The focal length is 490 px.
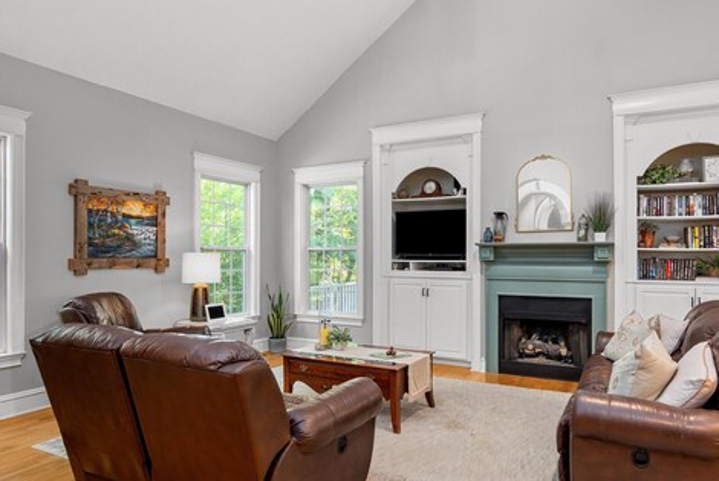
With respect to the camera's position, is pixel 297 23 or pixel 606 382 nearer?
pixel 606 382

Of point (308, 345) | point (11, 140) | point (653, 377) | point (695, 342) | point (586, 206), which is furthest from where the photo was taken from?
point (308, 345)

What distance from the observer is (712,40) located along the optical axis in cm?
448

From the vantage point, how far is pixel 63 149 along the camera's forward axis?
4.47m

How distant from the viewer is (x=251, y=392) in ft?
6.14

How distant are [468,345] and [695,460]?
11.3ft

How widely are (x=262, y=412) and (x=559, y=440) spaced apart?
1.50m

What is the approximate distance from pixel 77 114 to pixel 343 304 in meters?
3.60

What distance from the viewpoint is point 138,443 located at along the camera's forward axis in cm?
230

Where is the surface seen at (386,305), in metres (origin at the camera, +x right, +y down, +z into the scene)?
(0.33, 0.80, 5.97)

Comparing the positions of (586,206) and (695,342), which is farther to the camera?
(586,206)

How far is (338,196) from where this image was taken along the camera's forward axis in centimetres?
657

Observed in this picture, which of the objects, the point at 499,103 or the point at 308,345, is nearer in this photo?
the point at 499,103

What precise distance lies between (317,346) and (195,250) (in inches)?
88.1

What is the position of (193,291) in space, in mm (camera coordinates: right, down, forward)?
(-1788, 558, 5375)

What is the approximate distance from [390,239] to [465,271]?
102 centimetres

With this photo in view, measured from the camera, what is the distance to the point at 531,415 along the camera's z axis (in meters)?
3.84

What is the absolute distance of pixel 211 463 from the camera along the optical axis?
2.04 metres

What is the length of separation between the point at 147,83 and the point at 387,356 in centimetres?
362

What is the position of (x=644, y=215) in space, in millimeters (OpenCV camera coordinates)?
(2819, -246, 4759)

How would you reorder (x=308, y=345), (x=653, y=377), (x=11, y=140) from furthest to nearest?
(x=308, y=345) → (x=11, y=140) → (x=653, y=377)

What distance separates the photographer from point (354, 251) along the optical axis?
6.40m

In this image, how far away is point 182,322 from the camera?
514cm
